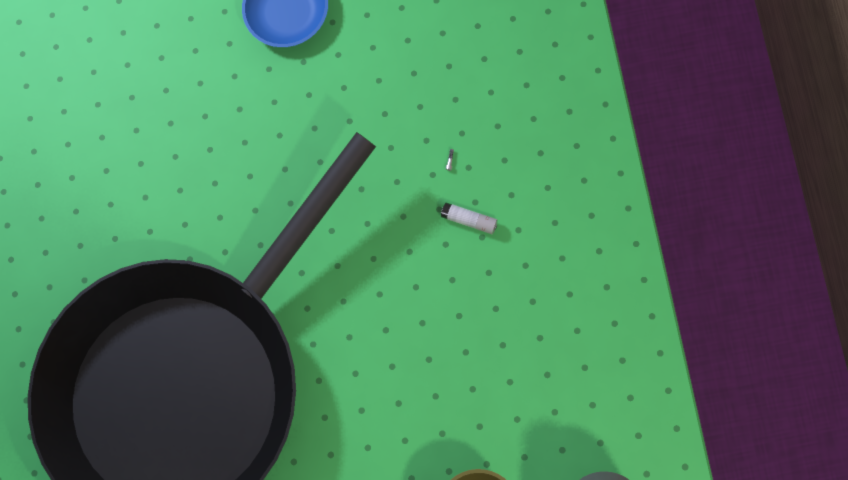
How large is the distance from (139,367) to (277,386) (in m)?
0.131

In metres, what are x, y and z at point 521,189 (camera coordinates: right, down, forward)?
(0.089, -0.046, 1.339)

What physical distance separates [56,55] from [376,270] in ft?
1.252

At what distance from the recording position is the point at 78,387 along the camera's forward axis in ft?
4.382

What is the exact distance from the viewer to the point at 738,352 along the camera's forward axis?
6.351 ft

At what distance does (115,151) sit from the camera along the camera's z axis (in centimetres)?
139.0

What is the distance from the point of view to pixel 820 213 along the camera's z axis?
189.0cm

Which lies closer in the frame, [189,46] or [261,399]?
[261,399]

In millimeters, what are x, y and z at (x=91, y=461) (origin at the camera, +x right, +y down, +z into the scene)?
(-298, 198, 1318)

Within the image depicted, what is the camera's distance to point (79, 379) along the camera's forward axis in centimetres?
133.7

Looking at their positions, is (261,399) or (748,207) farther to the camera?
(748,207)

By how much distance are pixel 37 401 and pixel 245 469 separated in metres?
0.193

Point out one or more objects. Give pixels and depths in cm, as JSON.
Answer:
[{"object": "battery", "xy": [469, 218], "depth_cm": 132.3}]

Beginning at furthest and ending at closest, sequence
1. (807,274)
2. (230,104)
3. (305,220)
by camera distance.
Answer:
(807,274), (230,104), (305,220)

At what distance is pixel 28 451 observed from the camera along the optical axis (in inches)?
52.40

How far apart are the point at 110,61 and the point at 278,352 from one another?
13.36 inches

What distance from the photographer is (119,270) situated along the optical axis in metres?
1.314

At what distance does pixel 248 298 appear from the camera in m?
1.304
